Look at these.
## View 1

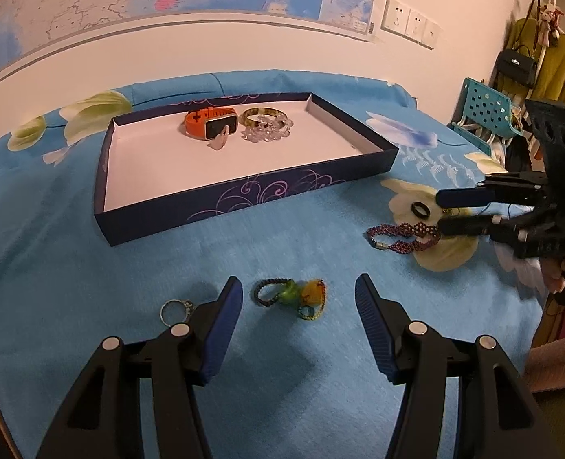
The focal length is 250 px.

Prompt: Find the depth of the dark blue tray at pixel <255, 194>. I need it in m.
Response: 0.193

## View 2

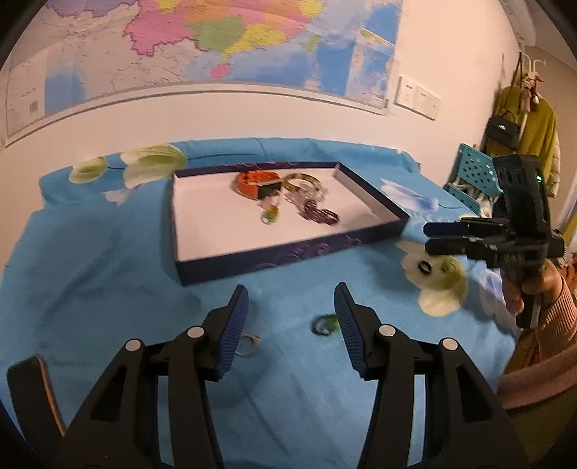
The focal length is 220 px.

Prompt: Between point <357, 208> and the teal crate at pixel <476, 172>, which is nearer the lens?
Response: point <357, 208>

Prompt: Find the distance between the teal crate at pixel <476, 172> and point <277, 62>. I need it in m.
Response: 0.963

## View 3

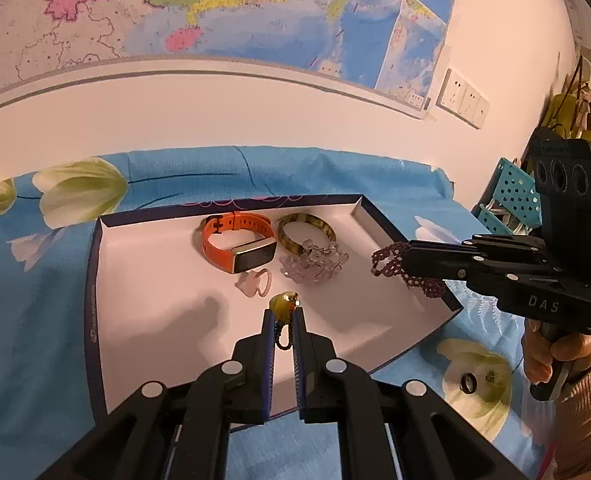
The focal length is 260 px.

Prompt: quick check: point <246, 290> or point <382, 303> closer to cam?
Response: point <246, 290>

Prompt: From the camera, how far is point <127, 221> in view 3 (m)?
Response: 0.195

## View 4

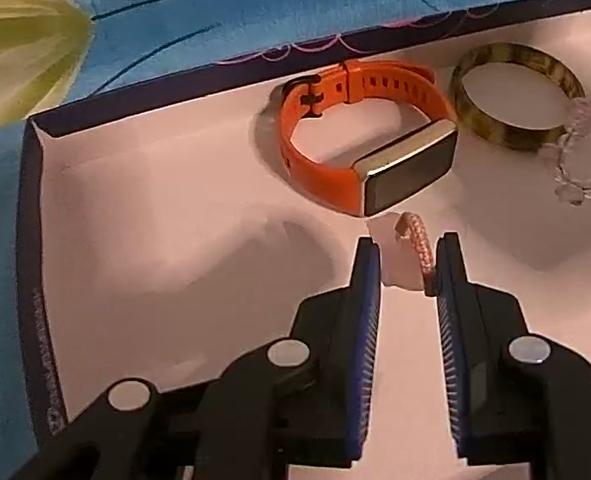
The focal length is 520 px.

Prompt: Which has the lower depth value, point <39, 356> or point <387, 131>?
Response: point <39, 356>

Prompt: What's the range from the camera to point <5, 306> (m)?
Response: 0.170

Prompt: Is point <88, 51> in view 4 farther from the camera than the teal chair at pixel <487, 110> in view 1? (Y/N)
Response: N

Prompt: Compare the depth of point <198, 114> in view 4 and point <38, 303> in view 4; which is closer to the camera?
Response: point <38, 303> in view 4

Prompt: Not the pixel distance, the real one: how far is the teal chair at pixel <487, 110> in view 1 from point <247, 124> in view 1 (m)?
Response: 0.959

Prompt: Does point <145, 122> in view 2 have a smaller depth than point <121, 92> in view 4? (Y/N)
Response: N

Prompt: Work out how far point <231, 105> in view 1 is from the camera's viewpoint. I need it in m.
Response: 0.307

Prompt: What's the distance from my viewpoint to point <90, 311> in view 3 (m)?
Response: 0.122

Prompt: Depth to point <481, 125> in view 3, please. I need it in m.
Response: 0.515

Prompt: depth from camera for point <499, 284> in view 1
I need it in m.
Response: 0.168

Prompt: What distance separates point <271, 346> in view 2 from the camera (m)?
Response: 0.151

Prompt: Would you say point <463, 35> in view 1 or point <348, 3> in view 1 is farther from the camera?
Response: point <463, 35> in view 1

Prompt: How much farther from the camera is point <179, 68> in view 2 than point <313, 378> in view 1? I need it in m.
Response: 0.142

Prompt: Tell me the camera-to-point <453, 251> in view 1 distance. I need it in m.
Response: 0.193

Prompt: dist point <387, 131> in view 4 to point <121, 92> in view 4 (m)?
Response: 0.105

